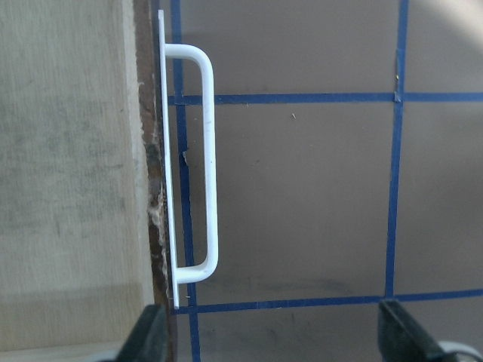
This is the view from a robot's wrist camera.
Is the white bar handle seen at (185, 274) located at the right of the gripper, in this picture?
No.
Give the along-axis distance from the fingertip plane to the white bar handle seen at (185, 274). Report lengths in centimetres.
9.1 centimetres.
